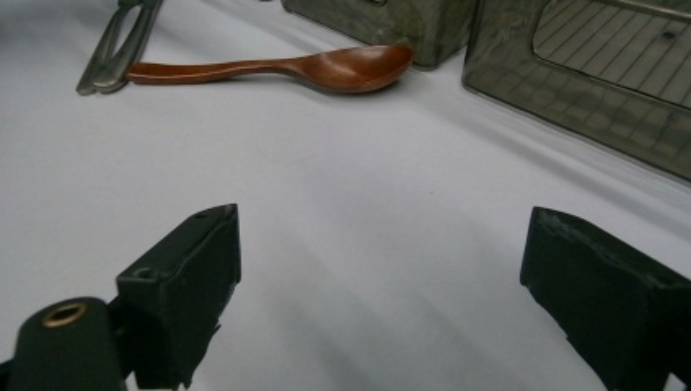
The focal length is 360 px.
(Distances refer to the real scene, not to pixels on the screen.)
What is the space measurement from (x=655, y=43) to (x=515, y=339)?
0.23 meters

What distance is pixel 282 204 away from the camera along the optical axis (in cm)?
16.0

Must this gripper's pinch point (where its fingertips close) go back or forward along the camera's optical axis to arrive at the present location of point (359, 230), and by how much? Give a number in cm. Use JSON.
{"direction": "forward", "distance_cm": 3.6}

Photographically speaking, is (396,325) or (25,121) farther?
(25,121)

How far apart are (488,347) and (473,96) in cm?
13.8

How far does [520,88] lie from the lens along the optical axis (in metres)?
0.18

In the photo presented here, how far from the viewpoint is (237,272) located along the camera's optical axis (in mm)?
87

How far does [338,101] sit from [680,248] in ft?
0.55

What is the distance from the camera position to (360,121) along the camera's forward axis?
19.3cm

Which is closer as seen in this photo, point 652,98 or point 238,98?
point 652,98

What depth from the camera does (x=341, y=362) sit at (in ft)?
0.38

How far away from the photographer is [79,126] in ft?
0.68

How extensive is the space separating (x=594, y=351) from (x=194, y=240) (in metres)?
0.08

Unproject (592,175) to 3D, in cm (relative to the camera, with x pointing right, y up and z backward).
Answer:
(11.2, 0.9, -16.0)

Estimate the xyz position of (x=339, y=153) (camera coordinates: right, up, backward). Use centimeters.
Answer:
(-0.3, 2.1, -17.8)

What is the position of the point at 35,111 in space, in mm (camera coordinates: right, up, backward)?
(-193, 52, -219)

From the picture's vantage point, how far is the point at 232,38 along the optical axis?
0.26 meters

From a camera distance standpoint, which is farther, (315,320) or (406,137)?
(406,137)

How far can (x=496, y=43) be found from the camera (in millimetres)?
176

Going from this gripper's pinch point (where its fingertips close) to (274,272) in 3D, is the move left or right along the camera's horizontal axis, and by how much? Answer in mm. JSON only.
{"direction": "left", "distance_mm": 36}

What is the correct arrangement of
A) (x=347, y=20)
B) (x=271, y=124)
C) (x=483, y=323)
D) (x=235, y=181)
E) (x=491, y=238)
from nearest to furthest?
(x=483, y=323)
(x=491, y=238)
(x=235, y=181)
(x=271, y=124)
(x=347, y=20)

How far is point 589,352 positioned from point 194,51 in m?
0.28

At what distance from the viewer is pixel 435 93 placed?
20.5 centimetres

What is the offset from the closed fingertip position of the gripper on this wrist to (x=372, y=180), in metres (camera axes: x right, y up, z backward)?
(0.004, 0.014, -0.054)

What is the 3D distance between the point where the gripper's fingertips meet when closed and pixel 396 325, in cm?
4.1

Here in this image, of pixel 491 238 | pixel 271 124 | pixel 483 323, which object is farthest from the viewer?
pixel 271 124

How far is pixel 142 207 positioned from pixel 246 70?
103 millimetres
